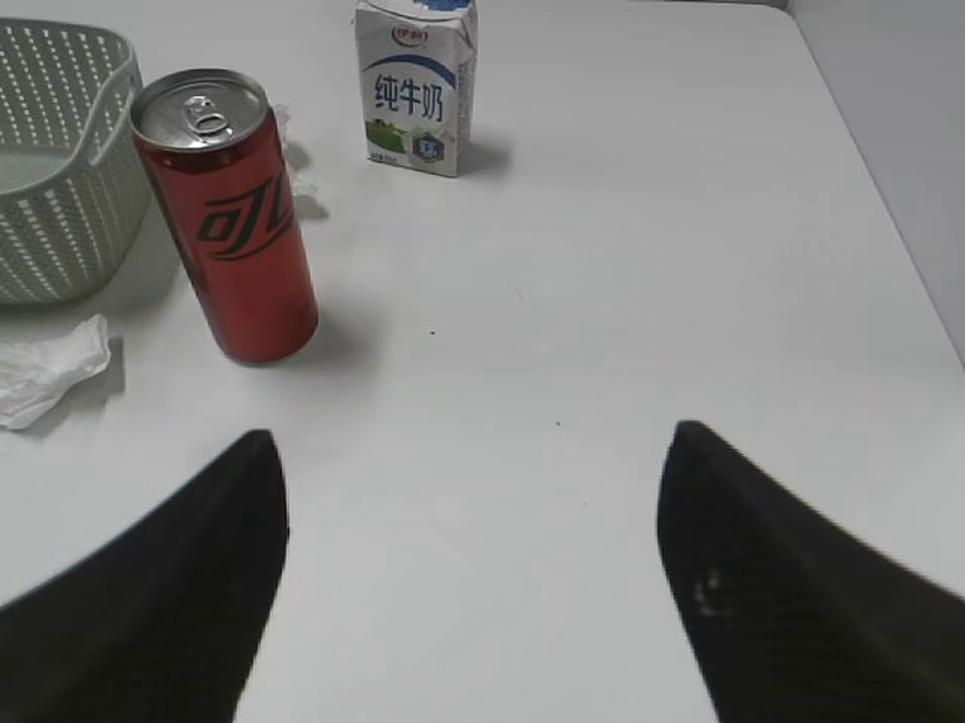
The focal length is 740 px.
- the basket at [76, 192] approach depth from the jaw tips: 26.1 cm.
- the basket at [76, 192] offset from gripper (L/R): Left: 18.9 cm.
